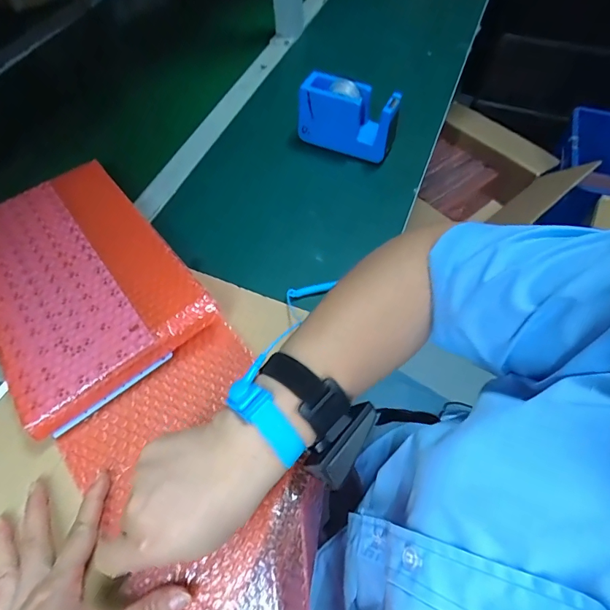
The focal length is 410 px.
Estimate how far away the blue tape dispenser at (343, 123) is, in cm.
55.6
